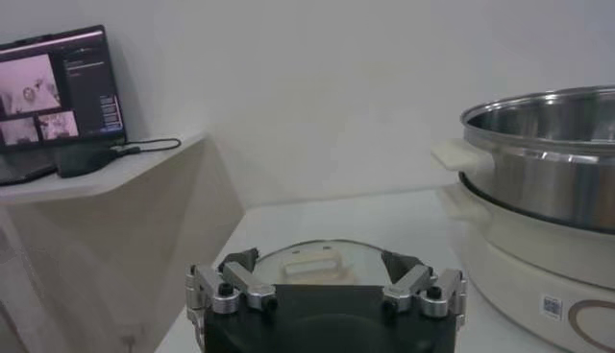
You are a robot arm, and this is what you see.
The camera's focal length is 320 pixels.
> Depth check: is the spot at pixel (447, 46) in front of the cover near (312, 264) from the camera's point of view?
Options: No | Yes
No
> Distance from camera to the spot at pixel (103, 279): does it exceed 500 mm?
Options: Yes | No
Yes
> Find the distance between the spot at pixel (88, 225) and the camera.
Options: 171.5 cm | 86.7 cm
86.7 cm
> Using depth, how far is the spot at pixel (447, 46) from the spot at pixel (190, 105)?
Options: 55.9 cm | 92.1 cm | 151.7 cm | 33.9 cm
55.9 cm
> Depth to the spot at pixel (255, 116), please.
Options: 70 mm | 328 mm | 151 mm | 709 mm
709 mm
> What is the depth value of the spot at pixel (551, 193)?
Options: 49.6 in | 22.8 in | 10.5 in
10.5 in
